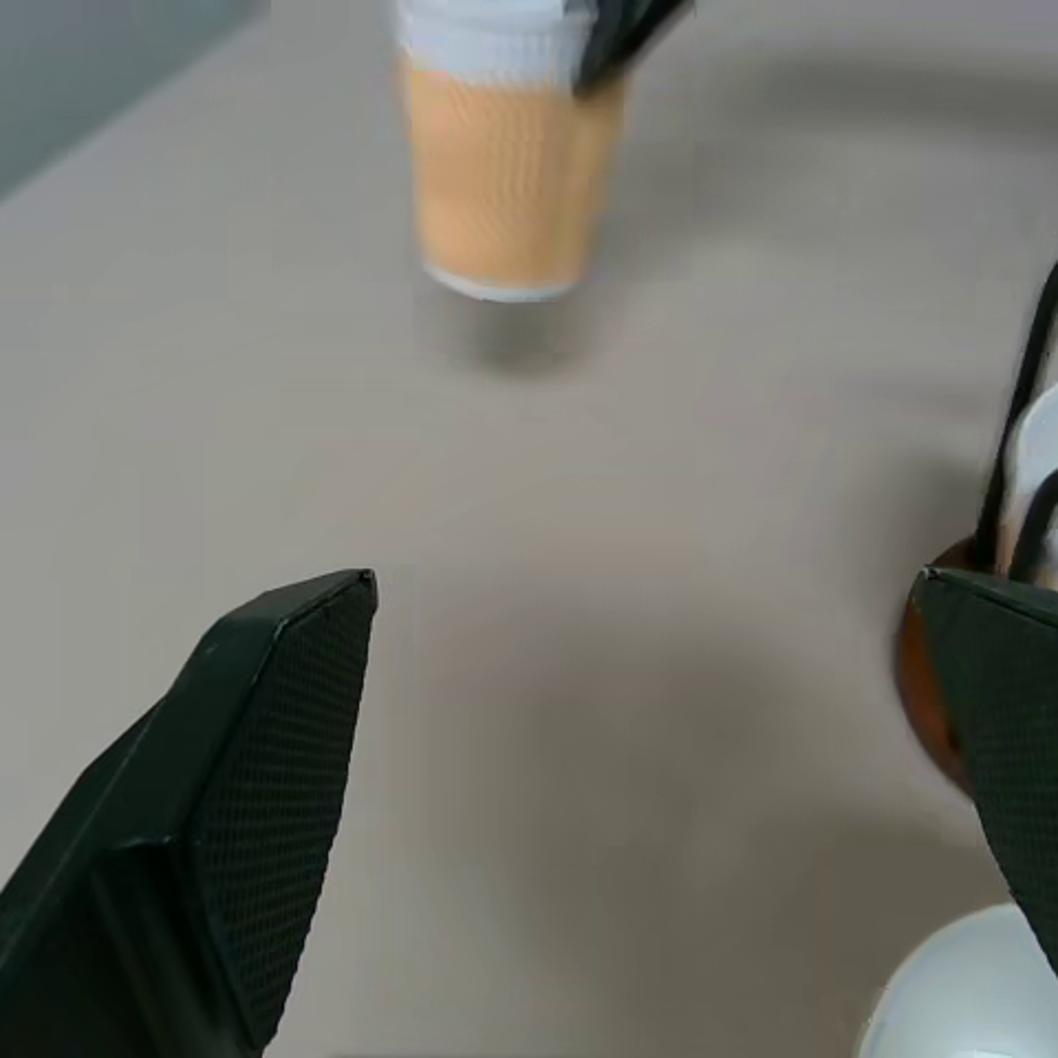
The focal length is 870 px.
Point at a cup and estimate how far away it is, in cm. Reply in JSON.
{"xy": [512, 155], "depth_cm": 25.7}
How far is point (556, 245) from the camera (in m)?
0.285
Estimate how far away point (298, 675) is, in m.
0.079
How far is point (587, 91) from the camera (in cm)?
24.5
